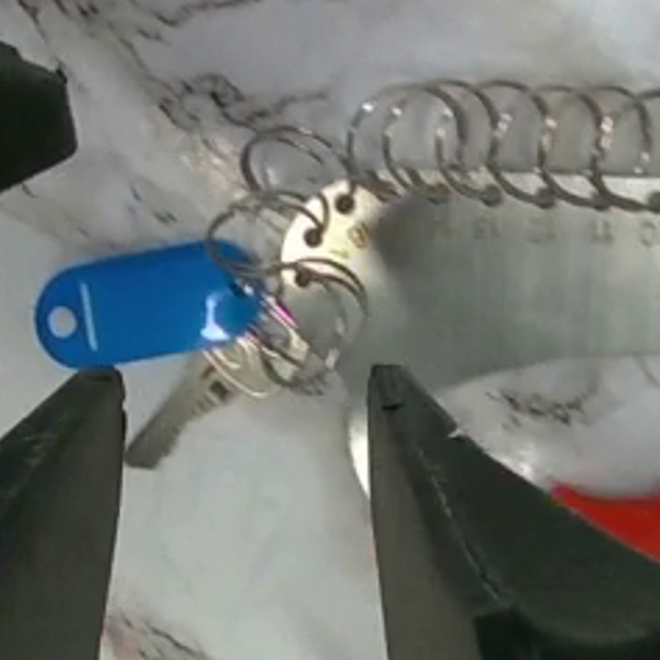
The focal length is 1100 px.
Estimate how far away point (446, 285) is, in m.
0.217
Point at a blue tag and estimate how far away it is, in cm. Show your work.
Pixel: (162, 302)
Edge pixels: (36, 325), (244, 287)
Size in the image = sqrt((244 - 36)^2 + (325 - 287)^2) = 211 px
Physical size ≈ 4.7 cm
Depth = focal length * physical size / size in the image = 1100 * 4.7 / 211 = 24.5 cm
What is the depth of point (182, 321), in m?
0.225
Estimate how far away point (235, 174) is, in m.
0.225
